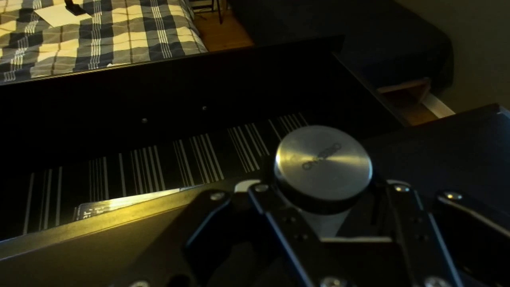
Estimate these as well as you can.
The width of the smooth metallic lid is 4.3 cm.
